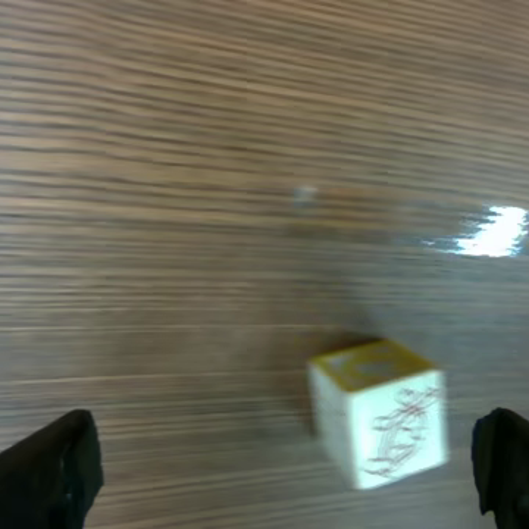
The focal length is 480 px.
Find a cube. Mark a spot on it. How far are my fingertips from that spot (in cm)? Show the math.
Where the fingertips would meet: at (291, 434), depth ≈ 9.5 cm
Cube: at (376, 384), depth ≈ 13.0 cm
Forward = object depth − fingertip depth = 13.0 − 9.5 = 3.5 cm
Right of the fingertips ≈ 2.3 cm
Down from the fingertips ≈ -0.1 cm
Total distance = √(forward² + right² + down²) = √(3.5² + 2.3² + (-0.1)²) = 4.2 cm
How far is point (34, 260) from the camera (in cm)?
12.4
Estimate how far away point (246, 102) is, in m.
0.14
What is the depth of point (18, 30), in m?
0.12
